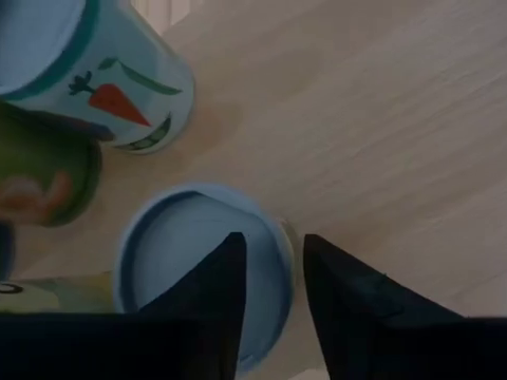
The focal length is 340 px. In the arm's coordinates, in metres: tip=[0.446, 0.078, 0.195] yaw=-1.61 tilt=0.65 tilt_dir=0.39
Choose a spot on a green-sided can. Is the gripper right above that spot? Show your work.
Green-sided can: at (11, 173)
Where the gripper would land: (282, 252)
Error right in the picture ≈ -0.119 m
Error up in the picture ≈ 0.035 m
Picture right, in the arm's axes = (cos(yaw), sin(yaw)) = (cos(-1.61), sin(-1.61)) = (-0.039, -0.999)
Picture up, in the arm's axes = (-sin(yaw), cos(yaw)) = (0.999, -0.039)
Move = error right * picture right + error up * picture up = -0.119 * (-0.039, -0.999) + 0.035 * (0.999, -0.039) = (0.040, 0.118) m
New position = tip + move = (0.446, 0.078) + (0.040, 0.118) = (0.486, 0.196) m
Distance to move = sqrt(0.040^2 + 0.118^2) = 0.125 m
Lined up (within 0.02 m)? 0.125 >= 0.02, so no
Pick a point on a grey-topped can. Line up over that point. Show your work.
Grey-topped can: at (169, 241)
Where the gripper would land: (282, 252)
Error right in the picture ≈ -0.042 m
Error up in the picture ≈ 0.004 m
Picture right, in the arm's axes = (cos(yaw), sin(yaw)) = (cos(-1.61), sin(-1.61)) = (-0.039, -0.999)
Picture up, in the arm's axes = (-sin(yaw), cos(yaw)) = (0.999, -0.039)
Move = error right * picture right + error up * picture up = -0.042 * (-0.039, -0.999) + 0.004 * (0.999, -0.039) = (0.006, 0.042) m
New position = tip + move = (0.446, 0.078) + (0.006, 0.042) = (0.452, 0.120) m
Distance to move = sqrt(0.006^2 + 0.042^2) = 0.042 m
Lined up to begin with (within 0.02 m)? 0.042 >= 0.02, so no
